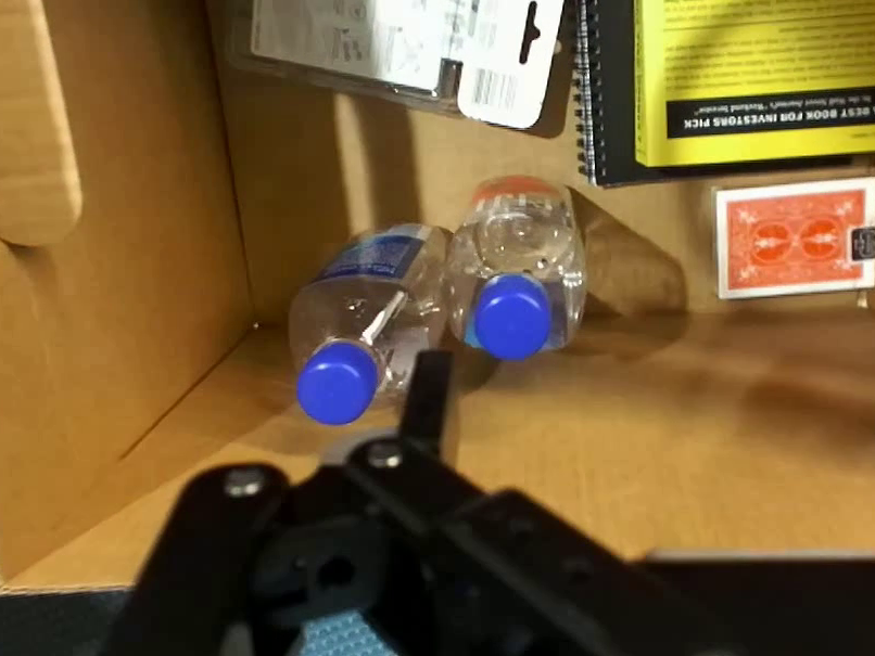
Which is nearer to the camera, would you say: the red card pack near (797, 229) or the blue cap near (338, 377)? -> blue cap
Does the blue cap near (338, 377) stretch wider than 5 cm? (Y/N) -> N.
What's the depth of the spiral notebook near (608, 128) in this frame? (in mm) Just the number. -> 451
